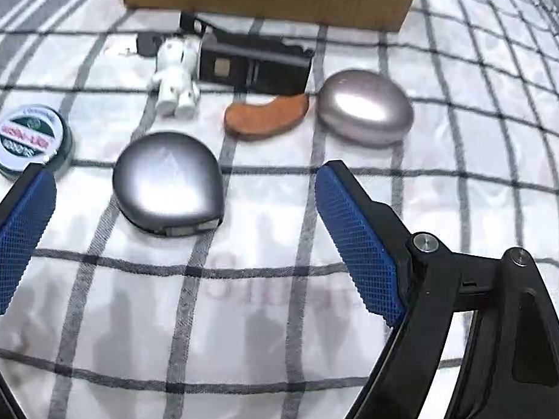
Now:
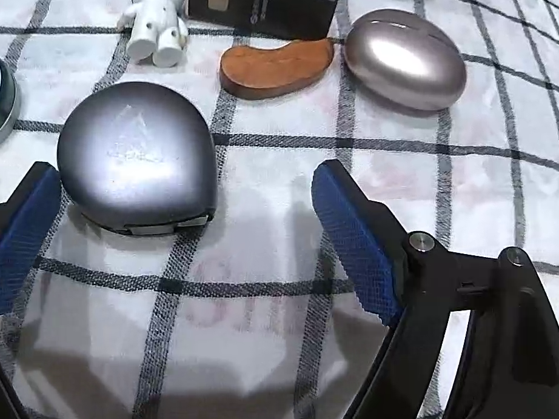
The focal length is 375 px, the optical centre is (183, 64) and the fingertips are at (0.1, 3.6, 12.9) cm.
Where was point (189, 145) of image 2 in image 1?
[204, 174]
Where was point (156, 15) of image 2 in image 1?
[176, 81]
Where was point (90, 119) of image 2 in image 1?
[135, 158]
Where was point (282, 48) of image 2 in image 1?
[269, 103]
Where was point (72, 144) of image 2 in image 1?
[123, 176]
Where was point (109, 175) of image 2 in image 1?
[150, 196]
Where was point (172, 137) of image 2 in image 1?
[193, 168]
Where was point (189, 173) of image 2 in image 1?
[205, 193]
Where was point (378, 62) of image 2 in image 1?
[341, 111]
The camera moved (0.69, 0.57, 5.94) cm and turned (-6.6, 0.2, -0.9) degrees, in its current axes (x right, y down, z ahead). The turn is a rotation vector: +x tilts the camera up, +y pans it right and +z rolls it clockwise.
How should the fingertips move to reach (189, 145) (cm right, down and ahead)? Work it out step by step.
Same point in image 1: (204, 174)
Lens distortion: too large to triangulate
Depth by eye ≈ 11.6 cm
Right of the camera = (x − centre x) × depth ÷ focal length = (189 − 183) × 11.6 ÷ 375 = 0.2 cm
Down from the camera = (y − centre y) × depth ÷ focal length = (145 − 64) × 11.6 ÷ 375 = 2.5 cm
From the fingertips = (right, down, depth) − fingertips = (0.2, 2.5, 11.6) − (0.1, 3.6, 12.9) = (0.1, -1.1, -1.3) cm
Would the fingertips close on that exact spot? maybe
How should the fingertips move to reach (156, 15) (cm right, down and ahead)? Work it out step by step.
Same point in image 1: (176, 81)
Lens distortion: small
With the camera's turn undone = (176, 81) rotated by (6.6, -0.2, 0.9) degrees = (175, 38)
Parallax in y = 38 − 15 = 23 px
Pixels from centre = 38 − 64 = -26 px
Depth = (focal length × move down − pixels from centre × move ahead) ÷ parallax = (375 × 0.57 − (-26) × 5.94) ÷ 23 = (213.75 − (-154.44)) ÷ 23 = 368.19 ÷ 23 = 16.0 cm
Right of the camera = (x − centre x) × depth ÷ focal length = (156 − 183) × 16.0 ÷ 375 = -1.2 cm
Down from the camera = (y − centre y) × depth ÷ focal length = (15 − 64) × 16.0 ÷ 375 = -2.1 cm
From the fingertips = (right, down, depth) − fingertips = (-1.2, -2.1, 16.0) − (0.1, 3.6, 12.9) = (-1.3, -5.7, 3.1) cm
Would the fingertips close on that exact spot? no
